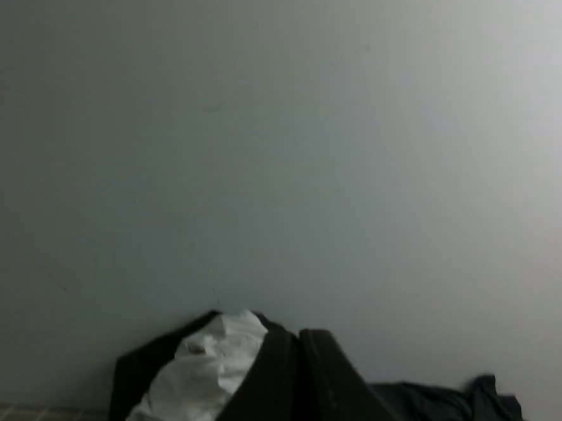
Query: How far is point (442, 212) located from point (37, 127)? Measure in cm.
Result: roughly 43.1 centimetres
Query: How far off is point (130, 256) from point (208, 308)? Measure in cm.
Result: roughly 10.3 centimetres
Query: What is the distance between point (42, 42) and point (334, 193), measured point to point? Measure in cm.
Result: roughly 32.9 centimetres
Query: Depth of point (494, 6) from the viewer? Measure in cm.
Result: roughly 57.9 centimetres
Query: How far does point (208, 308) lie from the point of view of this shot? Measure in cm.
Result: roughly 63.8 centimetres
